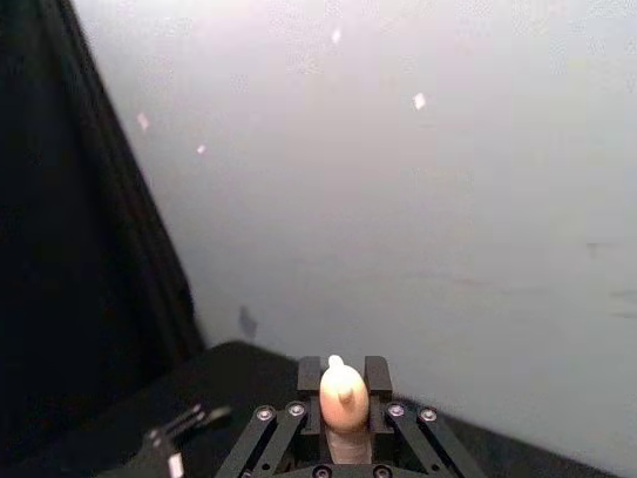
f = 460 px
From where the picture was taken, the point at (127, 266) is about 96.2 cm away.
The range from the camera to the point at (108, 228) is 94.7 cm.
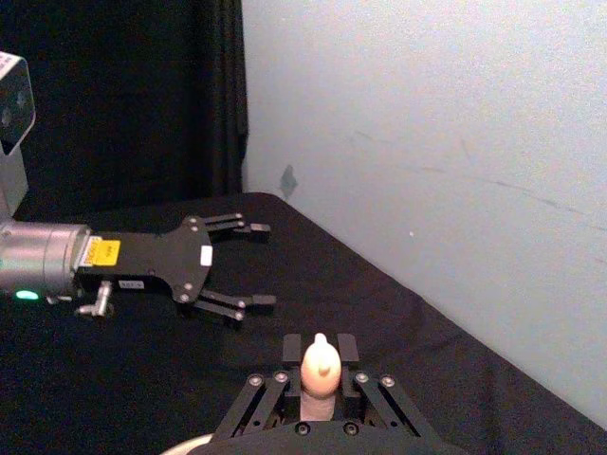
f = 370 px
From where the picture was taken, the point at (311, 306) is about 46.5 cm away.
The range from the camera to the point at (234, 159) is 91.4 cm.
